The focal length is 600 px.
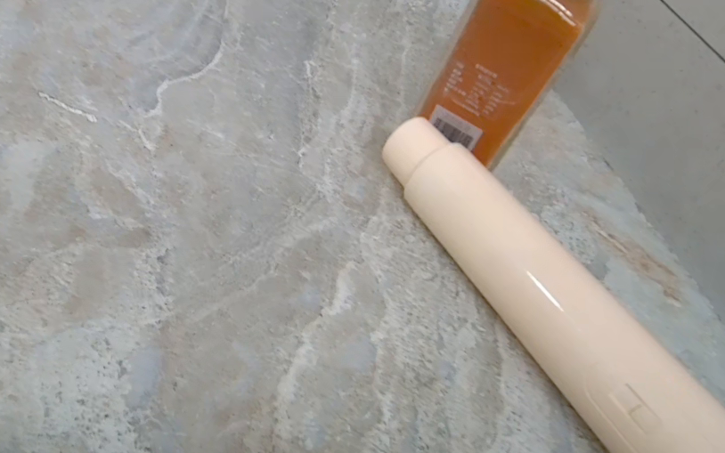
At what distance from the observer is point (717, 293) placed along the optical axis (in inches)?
14.80

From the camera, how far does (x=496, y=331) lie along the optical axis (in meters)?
0.245

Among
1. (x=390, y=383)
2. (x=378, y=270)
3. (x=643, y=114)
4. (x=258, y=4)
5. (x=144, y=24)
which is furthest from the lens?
(x=643, y=114)

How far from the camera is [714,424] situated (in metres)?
0.203

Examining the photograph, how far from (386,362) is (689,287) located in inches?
6.54

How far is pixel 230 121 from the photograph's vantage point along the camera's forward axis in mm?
265

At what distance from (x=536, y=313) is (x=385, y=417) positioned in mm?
67

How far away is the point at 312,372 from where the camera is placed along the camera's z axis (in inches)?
7.94

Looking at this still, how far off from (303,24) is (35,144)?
0.171 m

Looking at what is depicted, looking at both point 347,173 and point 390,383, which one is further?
point 347,173

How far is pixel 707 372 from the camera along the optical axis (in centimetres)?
27.3

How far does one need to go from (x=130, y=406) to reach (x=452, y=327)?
12.2cm

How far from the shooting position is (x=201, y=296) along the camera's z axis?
203mm

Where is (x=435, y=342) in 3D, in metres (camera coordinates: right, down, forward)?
(0.024, 0.040, 0.230)

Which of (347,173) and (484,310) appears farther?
(347,173)

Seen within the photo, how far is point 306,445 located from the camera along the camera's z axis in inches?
7.31

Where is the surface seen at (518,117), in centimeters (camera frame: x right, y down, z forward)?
(6.1, -4.2, 26.7)
